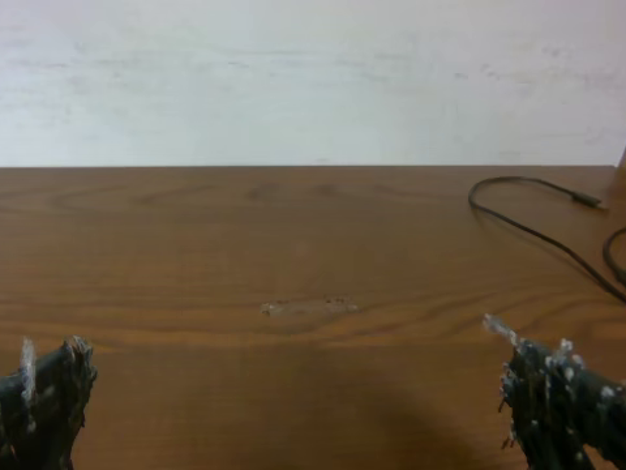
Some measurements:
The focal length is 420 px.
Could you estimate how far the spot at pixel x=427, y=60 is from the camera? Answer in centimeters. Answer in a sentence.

Seen from the camera, the spot at pixel x=427, y=60 lies at a depth of 56.4 cm.

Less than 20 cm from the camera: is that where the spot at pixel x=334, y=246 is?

no

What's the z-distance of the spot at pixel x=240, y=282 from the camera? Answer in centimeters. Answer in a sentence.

From where the picture was taken, the spot at pixel x=240, y=282 is about 38.6 cm away.

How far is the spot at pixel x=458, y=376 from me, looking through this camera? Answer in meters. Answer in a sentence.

Looking through the camera, the spot at pixel x=458, y=376 is about 0.309 m away.

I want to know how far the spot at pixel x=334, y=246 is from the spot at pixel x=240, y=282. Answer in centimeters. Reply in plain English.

Straight-line distance, the spot at pixel x=334, y=246 to the spot at pixel x=240, y=282: 11.2 cm.

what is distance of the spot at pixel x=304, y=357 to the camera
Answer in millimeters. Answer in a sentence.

The spot at pixel x=304, y=357 has a depth from the camera of 316 mm.

